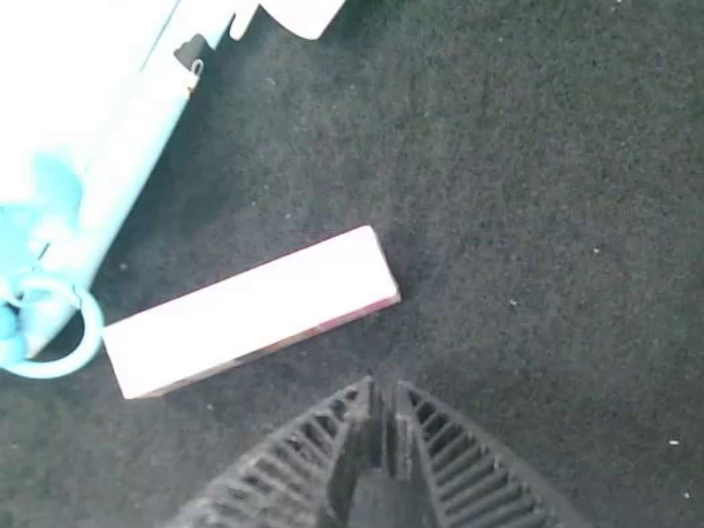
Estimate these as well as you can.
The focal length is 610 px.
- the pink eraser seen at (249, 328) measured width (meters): 0.021
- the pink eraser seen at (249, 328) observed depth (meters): 0.158
